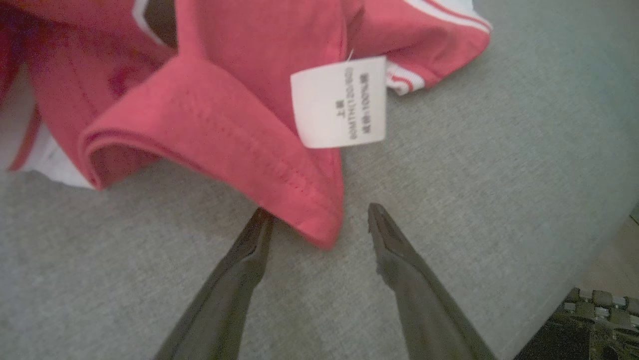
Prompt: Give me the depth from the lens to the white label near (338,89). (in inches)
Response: 3.0 inches

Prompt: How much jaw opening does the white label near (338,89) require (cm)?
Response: 3.1 centimeters

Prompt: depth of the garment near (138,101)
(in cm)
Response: 6.2 centimeters

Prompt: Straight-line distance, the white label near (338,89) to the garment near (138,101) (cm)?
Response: 5.6 centimeters

